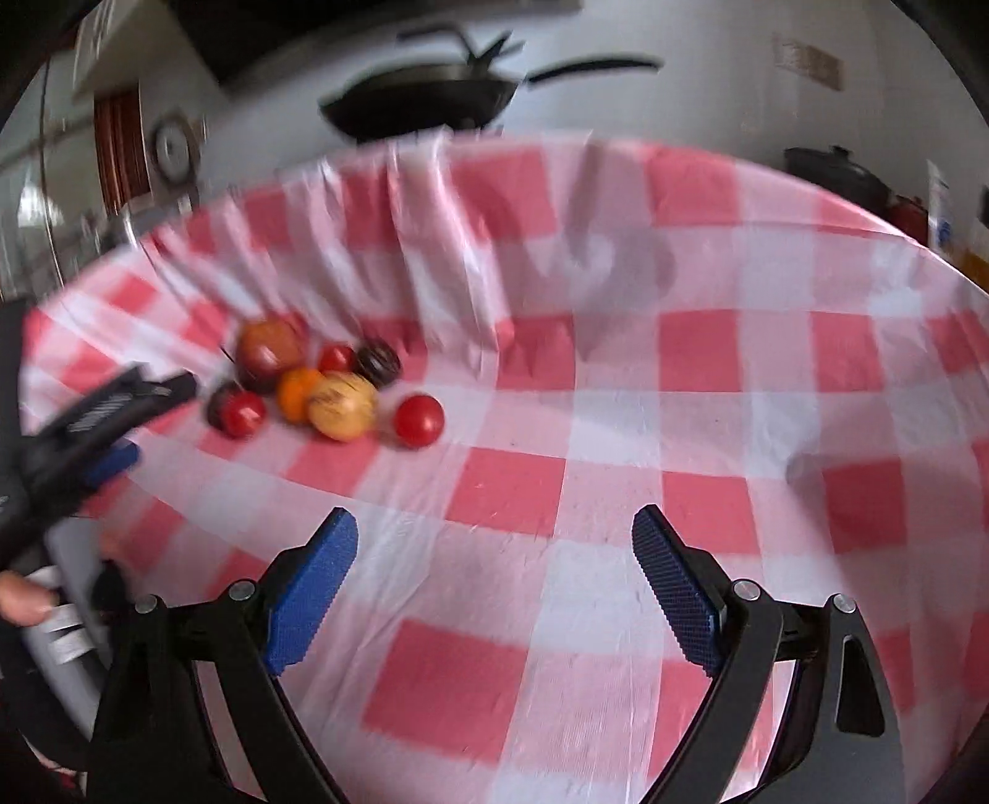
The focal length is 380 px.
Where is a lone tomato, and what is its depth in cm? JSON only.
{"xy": [419, 421], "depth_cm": 21.5}
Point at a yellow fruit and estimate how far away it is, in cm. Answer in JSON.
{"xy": [342, 406], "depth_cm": 21.2}
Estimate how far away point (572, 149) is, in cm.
17.4
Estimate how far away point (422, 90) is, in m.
0.338
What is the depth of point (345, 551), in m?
0.099
